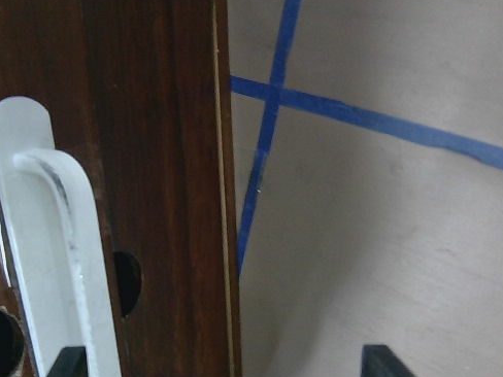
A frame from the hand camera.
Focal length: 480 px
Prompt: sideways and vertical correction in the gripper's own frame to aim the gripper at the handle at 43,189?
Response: left: 72 millimetres, up: 50 millimetres

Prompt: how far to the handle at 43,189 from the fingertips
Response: around 101 millimetres

